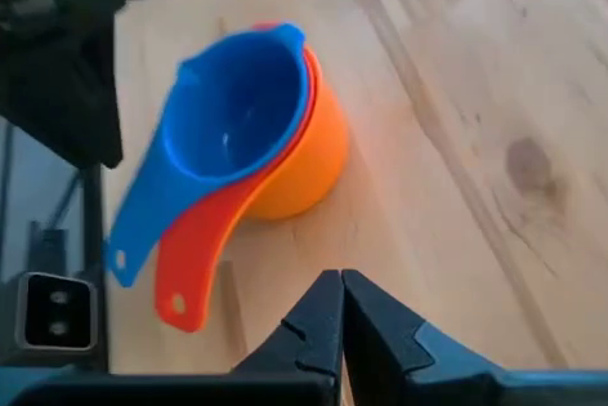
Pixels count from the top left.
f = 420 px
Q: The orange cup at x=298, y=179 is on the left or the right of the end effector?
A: left
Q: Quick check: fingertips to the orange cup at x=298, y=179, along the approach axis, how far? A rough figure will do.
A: 8 centimetres
